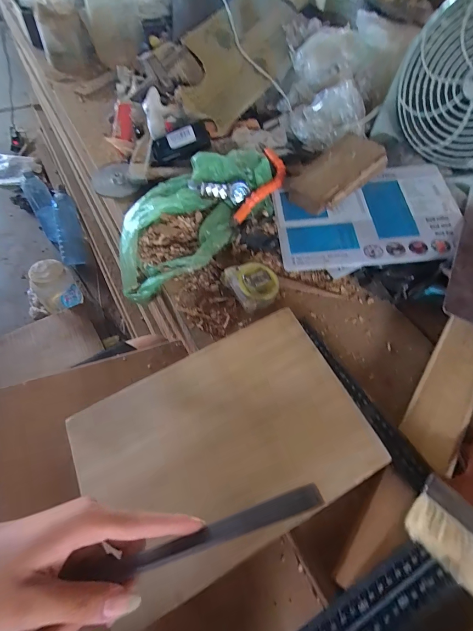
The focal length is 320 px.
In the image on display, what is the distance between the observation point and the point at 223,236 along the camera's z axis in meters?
0.496

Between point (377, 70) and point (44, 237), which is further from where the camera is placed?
point (44, 237)

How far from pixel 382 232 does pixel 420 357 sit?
0.204 meters

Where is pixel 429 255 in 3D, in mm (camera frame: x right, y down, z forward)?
(296, -91, 486)

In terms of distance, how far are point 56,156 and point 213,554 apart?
70.81 inches

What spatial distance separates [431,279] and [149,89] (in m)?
0.643

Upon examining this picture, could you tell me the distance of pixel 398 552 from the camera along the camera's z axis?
0.930 feet

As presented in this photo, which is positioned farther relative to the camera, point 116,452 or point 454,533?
point 116,452

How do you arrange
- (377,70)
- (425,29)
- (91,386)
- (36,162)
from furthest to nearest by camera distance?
(36,162) → (377,70) → (425,29) → (91,386)

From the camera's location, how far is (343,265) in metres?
0.482

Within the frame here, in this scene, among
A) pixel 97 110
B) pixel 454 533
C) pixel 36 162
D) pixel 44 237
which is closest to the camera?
pixel 454 533

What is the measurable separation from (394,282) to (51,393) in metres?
0.512

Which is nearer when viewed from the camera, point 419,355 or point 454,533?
point 454,533

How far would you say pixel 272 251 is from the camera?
49.6 cm

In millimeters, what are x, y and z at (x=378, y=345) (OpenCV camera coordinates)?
(199, 42, 446)

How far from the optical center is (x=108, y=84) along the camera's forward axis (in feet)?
2.625

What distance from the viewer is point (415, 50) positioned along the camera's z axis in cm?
53.1

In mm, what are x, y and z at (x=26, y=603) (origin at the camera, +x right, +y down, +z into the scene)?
(-123, 168, 186)

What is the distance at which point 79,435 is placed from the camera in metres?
0.344

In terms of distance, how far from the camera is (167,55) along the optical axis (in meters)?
0.713

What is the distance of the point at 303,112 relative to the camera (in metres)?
0.642

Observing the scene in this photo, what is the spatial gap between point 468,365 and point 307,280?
9.40 inches

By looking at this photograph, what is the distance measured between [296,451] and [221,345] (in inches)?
5.43
